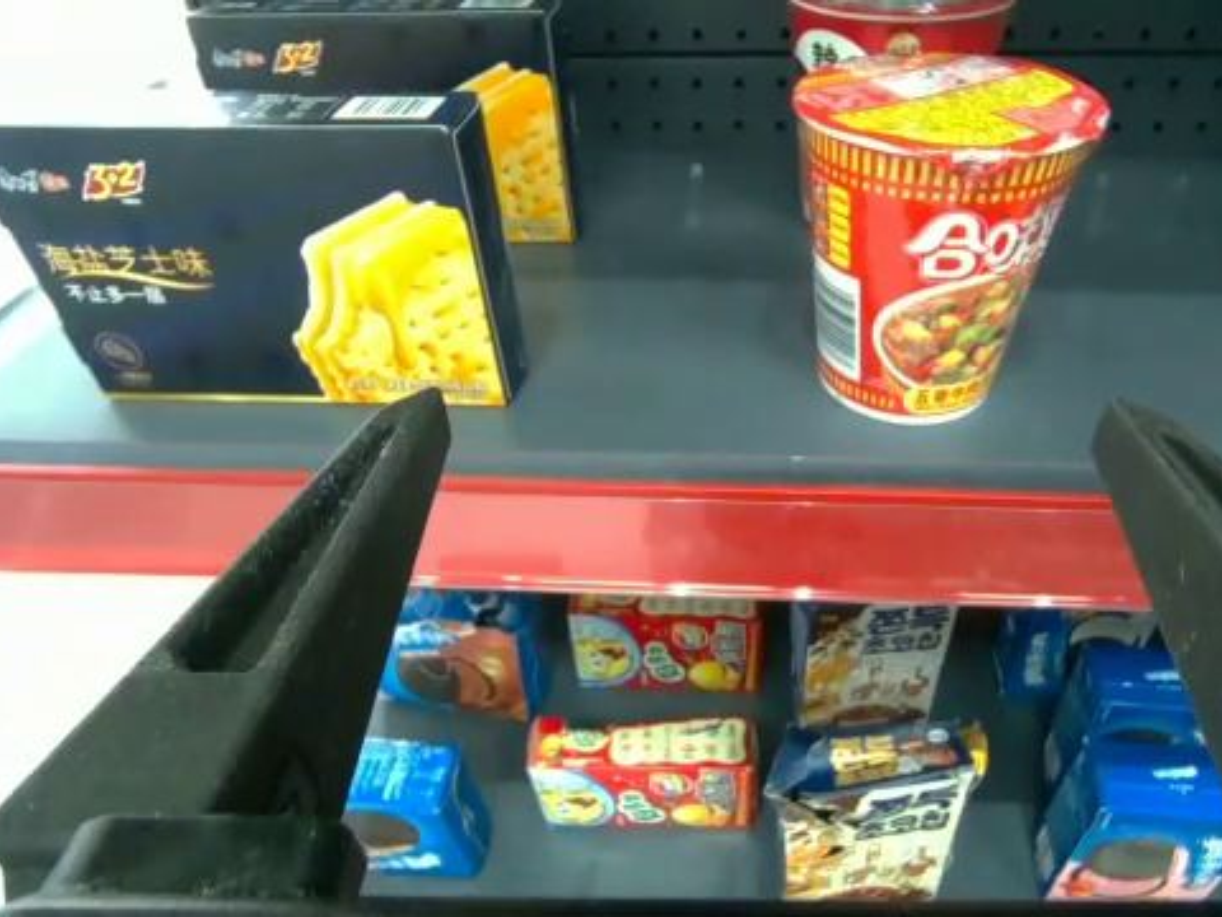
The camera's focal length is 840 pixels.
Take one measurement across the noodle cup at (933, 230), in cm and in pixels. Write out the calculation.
True size: about 12.4 cm
Endpoints: (909, 421), (956, 55)
Size in the image = sqrt((956 - 909)^2 + (421 - 55)^2) = 369 px
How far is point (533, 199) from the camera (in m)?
0.398
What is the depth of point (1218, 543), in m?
0.096
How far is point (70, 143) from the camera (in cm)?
25.8
